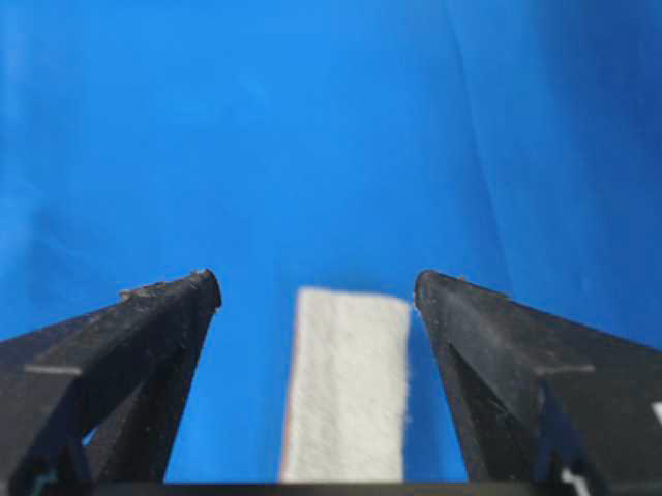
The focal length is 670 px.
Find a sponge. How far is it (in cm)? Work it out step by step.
Location: (347, 383)
Endpoints: (291, 384), (407, 391)
Size in the image = √((407 − 291)² + (391 − 384)²) = 116 px
True size ≈ 5.6 cm
Distance = focal length × true size / size in the image = 670 × 5.6 / 116 = 32.3 cm
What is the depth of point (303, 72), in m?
0.43
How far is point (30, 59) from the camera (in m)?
0.42
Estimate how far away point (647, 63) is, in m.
0.46
